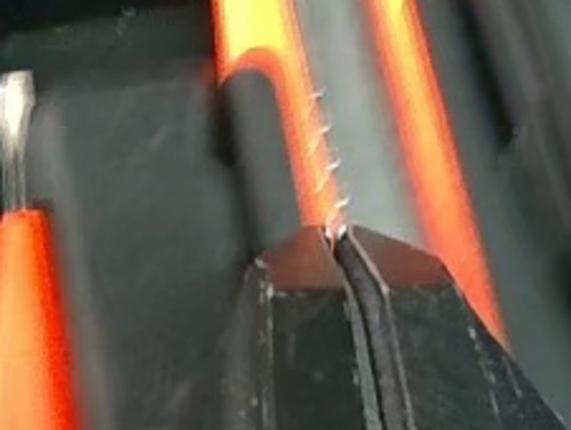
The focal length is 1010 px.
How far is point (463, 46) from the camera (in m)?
0.119
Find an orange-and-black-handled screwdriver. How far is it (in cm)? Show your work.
Pixel: (324, 67)
Edge pixels: (227, 100), (434, 70)
Apparent span = √((434 - 227)² + (100 - 70)²) = 209 px
Real span ≈ 2.4 cm
Depth = focal length · real span / apparent span = 1010 · 2.4 / 209 = 11.6 cm
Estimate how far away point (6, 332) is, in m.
0.105
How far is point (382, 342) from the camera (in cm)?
7.7
